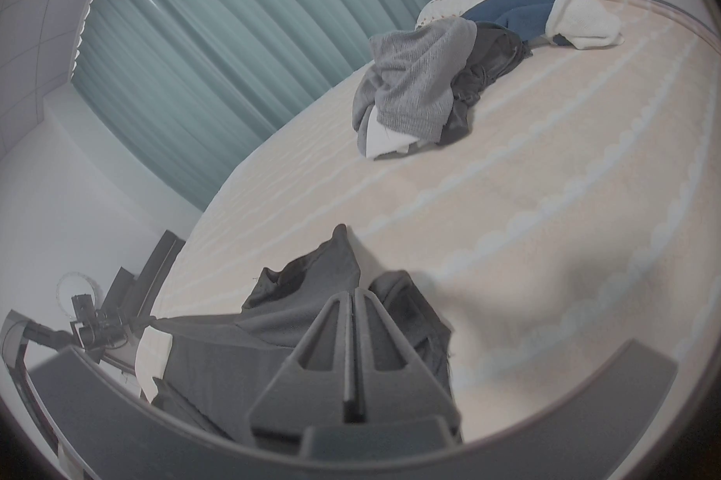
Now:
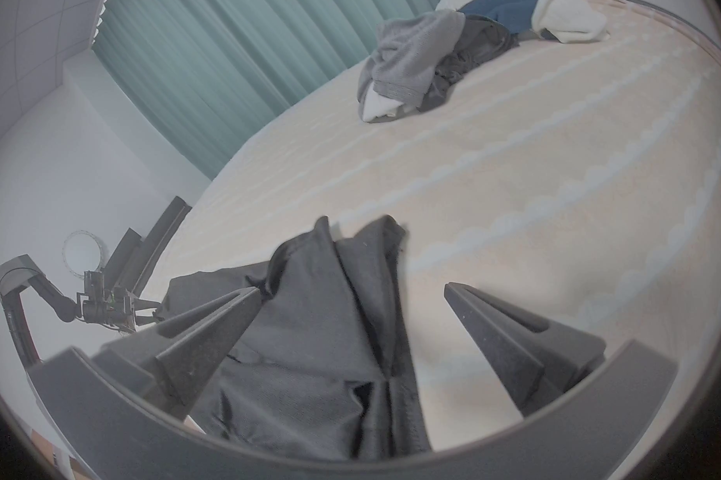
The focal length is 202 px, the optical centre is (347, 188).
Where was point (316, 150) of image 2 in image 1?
[312, 194]
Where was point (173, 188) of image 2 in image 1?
[162, 222]
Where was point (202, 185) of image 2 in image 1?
[194, 217]
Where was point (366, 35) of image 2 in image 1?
[349, 50]
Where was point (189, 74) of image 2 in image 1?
[170, 104]
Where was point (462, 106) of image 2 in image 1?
[492, 139]
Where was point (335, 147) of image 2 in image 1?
[336, 192]
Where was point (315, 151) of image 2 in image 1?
[311, 195]
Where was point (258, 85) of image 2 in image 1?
[241, 111]
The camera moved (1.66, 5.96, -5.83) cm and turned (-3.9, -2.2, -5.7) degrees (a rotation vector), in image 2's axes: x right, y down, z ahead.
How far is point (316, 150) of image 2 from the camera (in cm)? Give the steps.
In image 1: (312, 194)
Lens distortion: small
Without the rotation = (312, 194) rotated by (3.9, 2.2, 5.7) degrees = (320, 177)
Disparity in y = 177 - 150 = 27 px
Pixels from centre = 177 - 188 = -11 px
Depth = (focal length * move down - pixels from centre * move ahead) / disparity = (202 * 5.96 - (-11) * (-5.83)) / 27 = (1203.92 - 64.13) / 27 = 1139.79 / 27 = 42.2 cm
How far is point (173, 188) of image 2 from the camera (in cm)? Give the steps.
In image 1: (162, 222)
Lens distortion: too large to triangulate
Depth: about 194.8 cm
